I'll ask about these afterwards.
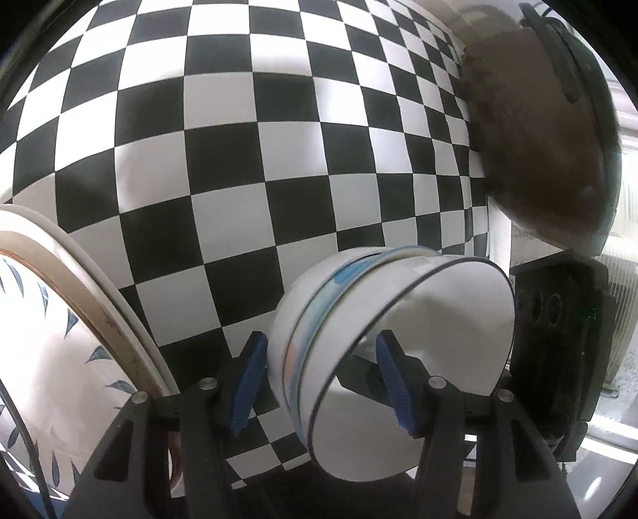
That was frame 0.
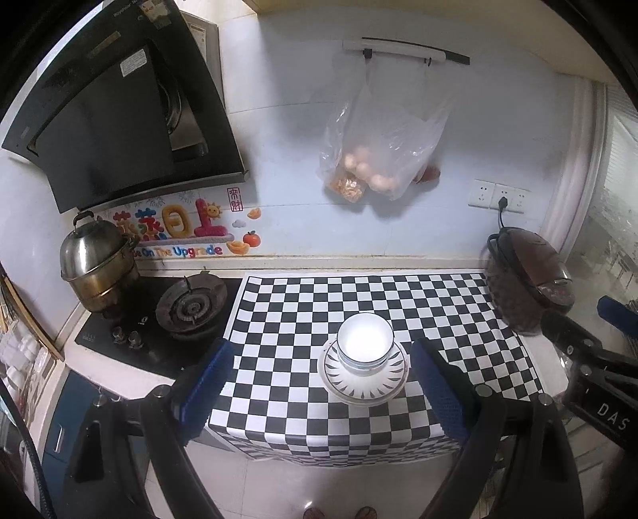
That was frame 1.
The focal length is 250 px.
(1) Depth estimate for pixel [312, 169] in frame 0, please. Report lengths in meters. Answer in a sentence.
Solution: I'd estimate 0.149 m.
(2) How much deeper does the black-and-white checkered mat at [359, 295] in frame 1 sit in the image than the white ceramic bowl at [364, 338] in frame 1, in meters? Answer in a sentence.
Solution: The black-and-white checkered mat at [359, 295] in frame 1 is farther by 0.272 m.
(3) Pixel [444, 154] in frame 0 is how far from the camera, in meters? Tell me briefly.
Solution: Around 0.220 m.
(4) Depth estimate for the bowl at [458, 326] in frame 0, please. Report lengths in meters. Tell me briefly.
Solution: Somewhere near 0.135 m.
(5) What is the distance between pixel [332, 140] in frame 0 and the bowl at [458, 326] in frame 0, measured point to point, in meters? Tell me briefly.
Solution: About 0.150 m.
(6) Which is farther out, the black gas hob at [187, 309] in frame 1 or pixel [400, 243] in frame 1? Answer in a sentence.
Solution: My answer is pixel [400, 243] in frame 1.
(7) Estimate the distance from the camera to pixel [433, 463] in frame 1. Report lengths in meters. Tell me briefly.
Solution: 0.846 m, roughly.
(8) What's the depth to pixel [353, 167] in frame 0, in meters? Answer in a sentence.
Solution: That's 0.165 m.
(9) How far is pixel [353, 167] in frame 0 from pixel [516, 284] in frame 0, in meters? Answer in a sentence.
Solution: I'd say 0.165 m.
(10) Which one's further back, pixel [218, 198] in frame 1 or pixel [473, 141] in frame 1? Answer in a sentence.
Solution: Pixel [218, 198] in frame 1 is more distant.
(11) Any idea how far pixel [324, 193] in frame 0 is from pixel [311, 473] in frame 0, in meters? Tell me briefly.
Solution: 0.266 m
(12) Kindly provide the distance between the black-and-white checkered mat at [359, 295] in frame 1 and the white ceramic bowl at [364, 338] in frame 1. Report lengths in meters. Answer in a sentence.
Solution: I'd say 0.280 m.
